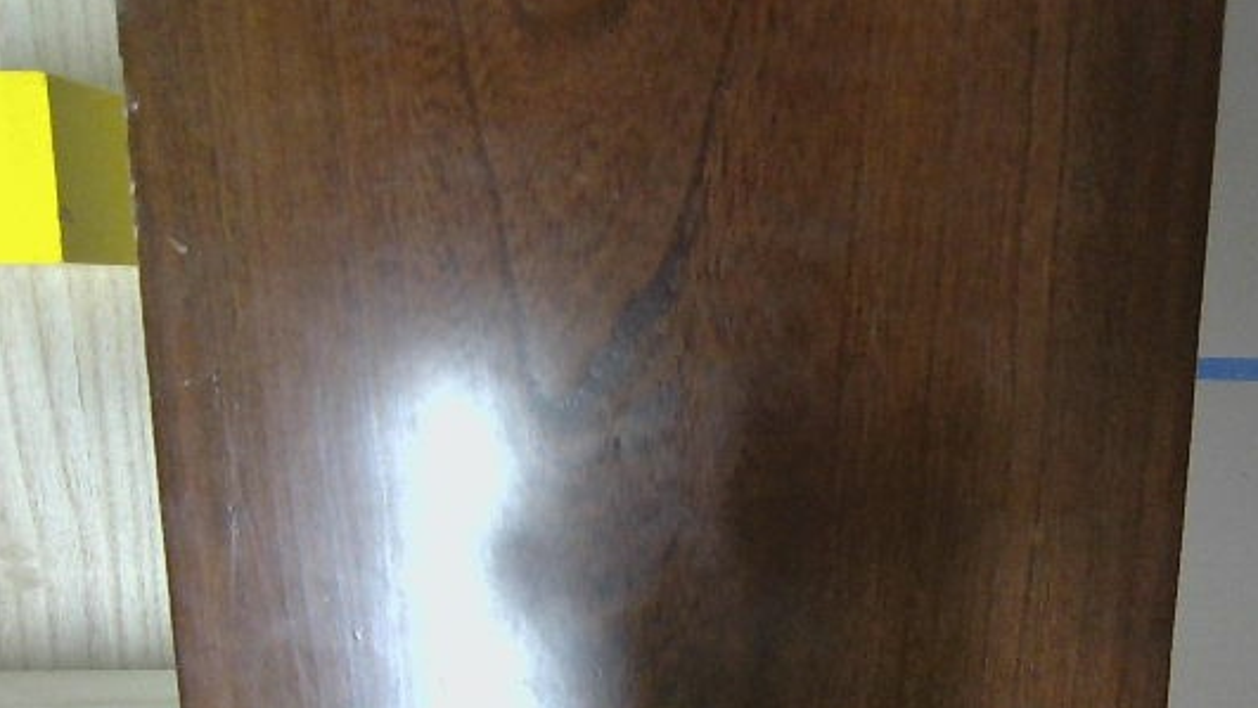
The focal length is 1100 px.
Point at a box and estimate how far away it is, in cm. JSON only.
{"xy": [681, 387], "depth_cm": 27.1}
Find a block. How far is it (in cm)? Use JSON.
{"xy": [55, 164], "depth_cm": 29.5}
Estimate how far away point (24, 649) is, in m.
0.371
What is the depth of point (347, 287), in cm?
26.5
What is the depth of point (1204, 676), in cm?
51.4
